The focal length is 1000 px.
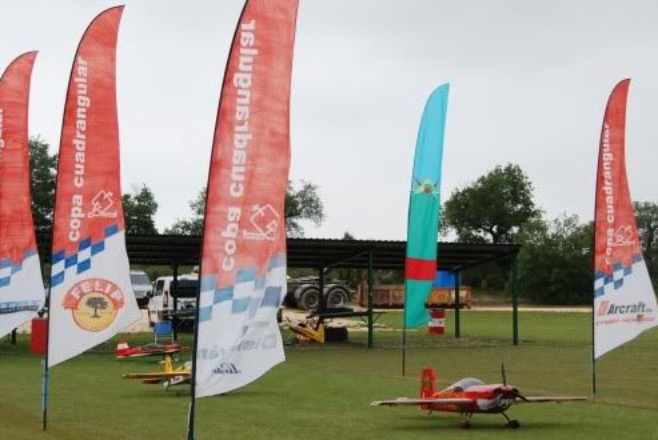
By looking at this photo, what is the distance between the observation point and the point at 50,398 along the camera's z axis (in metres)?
16.6

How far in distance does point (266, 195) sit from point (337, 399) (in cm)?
781

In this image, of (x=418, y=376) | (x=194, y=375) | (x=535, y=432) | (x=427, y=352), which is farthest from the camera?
(x=427, y=352)

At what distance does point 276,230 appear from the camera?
31.6 feet

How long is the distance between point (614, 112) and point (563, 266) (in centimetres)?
6207

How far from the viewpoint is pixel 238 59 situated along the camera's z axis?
9.56 meters

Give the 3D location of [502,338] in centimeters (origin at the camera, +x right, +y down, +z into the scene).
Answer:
(632, 430, 3653)

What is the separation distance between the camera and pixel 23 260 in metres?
16.0

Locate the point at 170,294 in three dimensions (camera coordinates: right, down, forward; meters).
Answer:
(-6.56, 3.06, 41.24)

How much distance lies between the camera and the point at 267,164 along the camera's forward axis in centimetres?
960

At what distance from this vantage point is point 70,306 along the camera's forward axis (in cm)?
1293

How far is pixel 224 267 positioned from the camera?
944cm

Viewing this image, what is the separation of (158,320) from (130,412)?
25264 millimetres

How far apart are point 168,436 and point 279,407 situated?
3341mm

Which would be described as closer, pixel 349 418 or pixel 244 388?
pixel 349 418

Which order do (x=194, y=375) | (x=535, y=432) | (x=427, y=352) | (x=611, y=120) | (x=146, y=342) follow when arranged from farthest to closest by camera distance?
(x=146, y=342) → (x=427, y=352) → (x=611, y=120) → (x=535, y=432) → (x=194, y=375)

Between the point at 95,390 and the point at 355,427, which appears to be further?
the point at 95,390

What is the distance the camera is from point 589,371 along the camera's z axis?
888 inches

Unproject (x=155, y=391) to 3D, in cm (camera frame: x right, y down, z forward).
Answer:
(-312, 309, 1798)

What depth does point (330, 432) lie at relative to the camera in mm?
12658

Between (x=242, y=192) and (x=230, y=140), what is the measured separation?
0.50 metres

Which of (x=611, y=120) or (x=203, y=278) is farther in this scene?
(x=611, y=120)

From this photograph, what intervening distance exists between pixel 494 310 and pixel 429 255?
4696 centimetres
